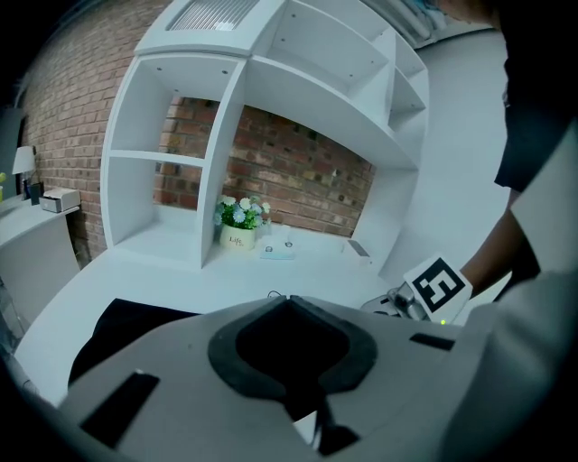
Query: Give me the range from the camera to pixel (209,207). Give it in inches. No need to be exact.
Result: 12 inches.
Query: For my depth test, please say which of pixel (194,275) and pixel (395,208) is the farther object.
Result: Pixel (395,208).
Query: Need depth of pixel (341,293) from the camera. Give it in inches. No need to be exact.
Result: 15 inches.
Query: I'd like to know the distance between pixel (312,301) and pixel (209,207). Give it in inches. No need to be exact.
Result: 12 inches.
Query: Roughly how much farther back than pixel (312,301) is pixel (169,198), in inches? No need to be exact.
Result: 15 inches.
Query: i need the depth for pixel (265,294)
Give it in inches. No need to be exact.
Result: 12 inches.
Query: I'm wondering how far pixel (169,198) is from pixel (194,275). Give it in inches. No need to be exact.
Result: 17 inches.
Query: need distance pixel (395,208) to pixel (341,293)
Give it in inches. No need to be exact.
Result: 18 inches.
